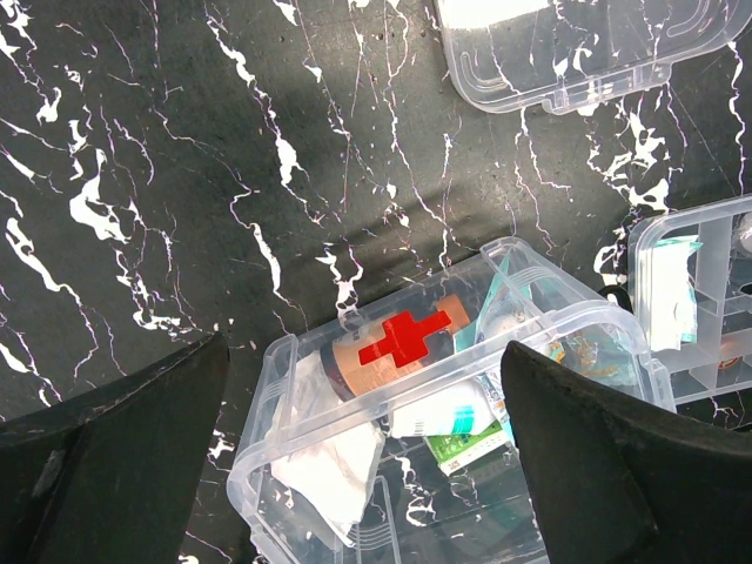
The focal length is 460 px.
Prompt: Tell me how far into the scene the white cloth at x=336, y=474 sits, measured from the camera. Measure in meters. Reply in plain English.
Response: Estimated at 0.292 m.

